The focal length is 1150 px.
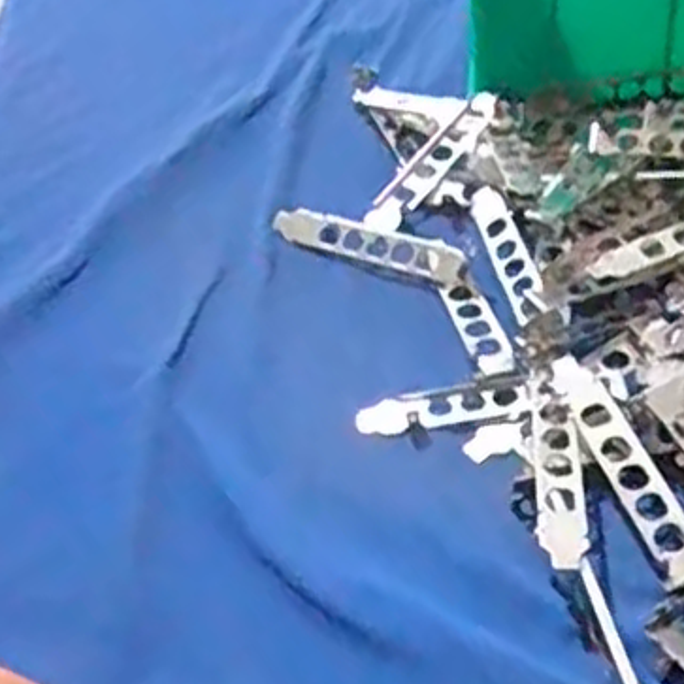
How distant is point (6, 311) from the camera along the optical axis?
60.4 centimetres

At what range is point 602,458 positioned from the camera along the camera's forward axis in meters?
0.479

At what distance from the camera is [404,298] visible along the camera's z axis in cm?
59.0

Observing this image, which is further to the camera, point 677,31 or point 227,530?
point 677,31

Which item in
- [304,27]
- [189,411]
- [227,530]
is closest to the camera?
[227,530]

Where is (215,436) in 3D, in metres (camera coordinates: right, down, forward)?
(-0.058, 0.044, 0.535)

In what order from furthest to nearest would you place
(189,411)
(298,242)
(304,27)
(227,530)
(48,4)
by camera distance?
(48,4), (304,27), (298,242), (189,411), (227,530)

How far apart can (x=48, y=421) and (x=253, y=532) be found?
0.398 ft

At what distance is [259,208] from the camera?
65.8 cm

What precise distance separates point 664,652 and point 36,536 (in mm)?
260

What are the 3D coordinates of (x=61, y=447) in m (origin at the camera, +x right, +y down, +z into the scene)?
(-0.126, 0.048, 0.528)

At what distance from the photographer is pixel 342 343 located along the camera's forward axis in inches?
22.80

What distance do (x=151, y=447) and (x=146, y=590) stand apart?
83 mm

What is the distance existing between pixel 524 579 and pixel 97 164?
15.65 inches

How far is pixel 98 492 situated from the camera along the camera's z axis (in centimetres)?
50.8

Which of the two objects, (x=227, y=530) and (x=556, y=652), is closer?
(x=556, y=652)

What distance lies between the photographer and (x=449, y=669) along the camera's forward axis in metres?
0.425

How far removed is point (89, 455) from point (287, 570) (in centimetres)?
11.5

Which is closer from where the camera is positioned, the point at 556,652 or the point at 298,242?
the point at 556,652

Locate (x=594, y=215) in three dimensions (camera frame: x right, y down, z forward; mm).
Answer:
(131, -65, 589)

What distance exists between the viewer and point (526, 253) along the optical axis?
0.588 metres

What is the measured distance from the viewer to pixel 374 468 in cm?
50.9

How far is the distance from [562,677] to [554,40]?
40.6 centimetres
